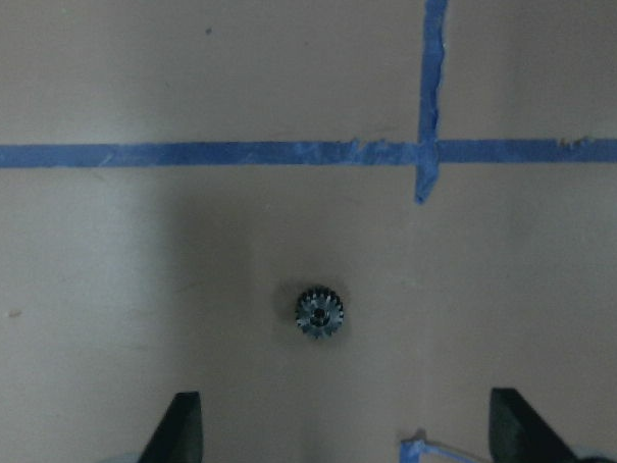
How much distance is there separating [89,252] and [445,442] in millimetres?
185

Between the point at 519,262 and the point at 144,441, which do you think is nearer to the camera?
the point at 519,262

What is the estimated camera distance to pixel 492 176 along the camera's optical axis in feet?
0.638

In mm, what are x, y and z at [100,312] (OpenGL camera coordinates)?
(-93, -36, -211)

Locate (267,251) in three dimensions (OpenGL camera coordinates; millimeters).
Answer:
(-18, -9, -203)

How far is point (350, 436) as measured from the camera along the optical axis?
224 millimetres

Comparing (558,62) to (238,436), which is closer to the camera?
(558,62)

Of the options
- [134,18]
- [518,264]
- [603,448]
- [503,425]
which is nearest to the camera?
[503,425]

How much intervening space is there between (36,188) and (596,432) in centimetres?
27.6

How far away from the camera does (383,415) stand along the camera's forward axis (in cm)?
22.1

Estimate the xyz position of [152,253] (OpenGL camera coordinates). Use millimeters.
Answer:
(-68, -10, -204)

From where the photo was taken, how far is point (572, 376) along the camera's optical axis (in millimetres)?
215

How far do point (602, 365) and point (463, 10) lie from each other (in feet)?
0.546

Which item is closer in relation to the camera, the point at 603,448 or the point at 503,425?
the point at 503,425

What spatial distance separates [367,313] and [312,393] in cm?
4.6

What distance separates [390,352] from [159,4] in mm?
174

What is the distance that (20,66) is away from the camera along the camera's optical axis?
0.188 meters

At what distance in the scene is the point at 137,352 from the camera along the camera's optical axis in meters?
0.216

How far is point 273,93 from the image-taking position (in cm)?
18.8

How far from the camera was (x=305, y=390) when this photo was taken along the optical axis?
0.219 metres

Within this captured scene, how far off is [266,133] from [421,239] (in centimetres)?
7.9

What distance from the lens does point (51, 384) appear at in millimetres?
220

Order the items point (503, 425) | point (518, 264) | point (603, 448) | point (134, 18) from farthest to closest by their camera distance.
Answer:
point (603, 448)
point (518, 264)
point (134, 18)
point (503, 425)
